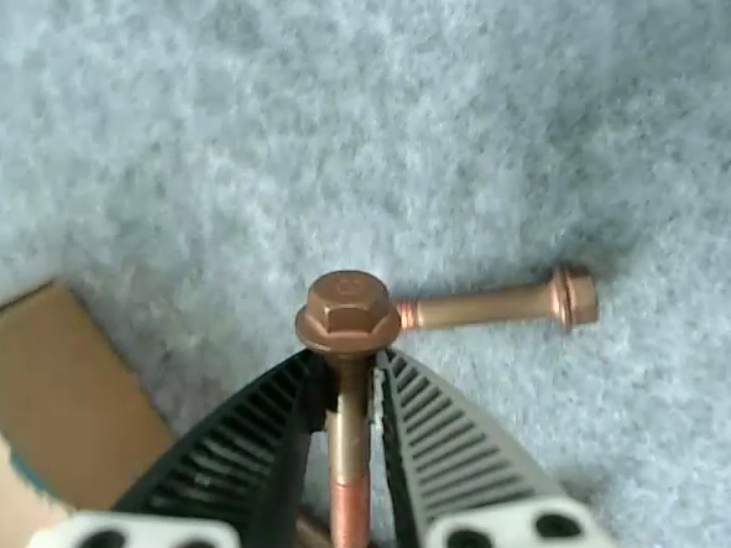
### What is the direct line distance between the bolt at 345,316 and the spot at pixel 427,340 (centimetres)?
6.2 cm

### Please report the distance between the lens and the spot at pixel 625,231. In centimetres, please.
14.6 cm

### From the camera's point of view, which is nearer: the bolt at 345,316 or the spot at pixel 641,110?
The bolt at 345,316

